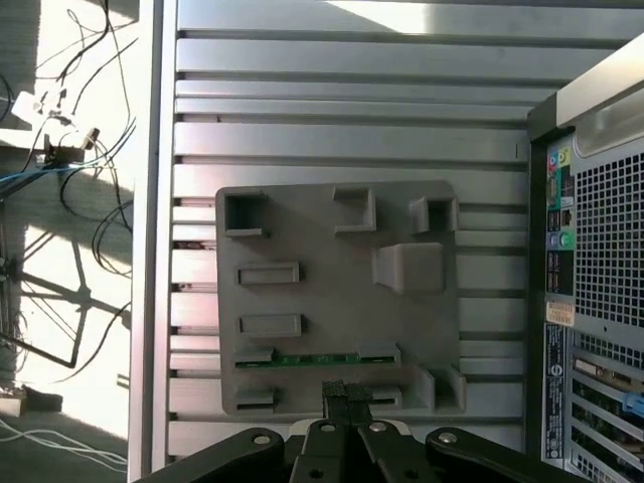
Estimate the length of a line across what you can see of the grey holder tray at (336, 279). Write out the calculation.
Physical span ≈ 21.4 cm
Opposite edges: (219, 304), (456, 297)
Span in pixels = sqrt((456 - 219)^2 + (304 - 297)^2) = 237 px
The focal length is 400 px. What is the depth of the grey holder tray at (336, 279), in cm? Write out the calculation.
Depth = focal length * physical span / span in pixels = 400 * 21.4 / 237 = 36.1 cm
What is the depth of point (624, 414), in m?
0.275
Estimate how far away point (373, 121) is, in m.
0.372
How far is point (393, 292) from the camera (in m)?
0.361
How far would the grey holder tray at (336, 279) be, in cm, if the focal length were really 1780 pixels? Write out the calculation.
Depth = focal length * physical span / span in pixels = 1780 * 21.4 / 237 = 160.7 cm
